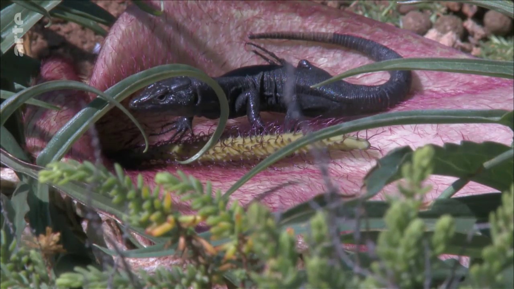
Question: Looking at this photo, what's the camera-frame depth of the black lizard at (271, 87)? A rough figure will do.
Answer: The camera is 28 centimeters from the black lizard at (271, 87).

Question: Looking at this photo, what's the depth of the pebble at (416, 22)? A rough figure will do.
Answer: The camera is 35 centimeters from the pebble at (416, 22).

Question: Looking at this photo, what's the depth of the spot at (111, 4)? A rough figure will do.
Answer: The camera is 32 centimeters from the spot at (111, 4).

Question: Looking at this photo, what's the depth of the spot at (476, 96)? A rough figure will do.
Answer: The camera is 25 centimeters from the spot at (476, 96).

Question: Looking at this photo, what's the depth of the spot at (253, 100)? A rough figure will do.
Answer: The camera is 27 centimeters from the spot at (253, 100).

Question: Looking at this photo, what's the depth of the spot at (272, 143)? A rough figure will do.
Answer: The camera is 23 centimeters from the spot at (272, 143).

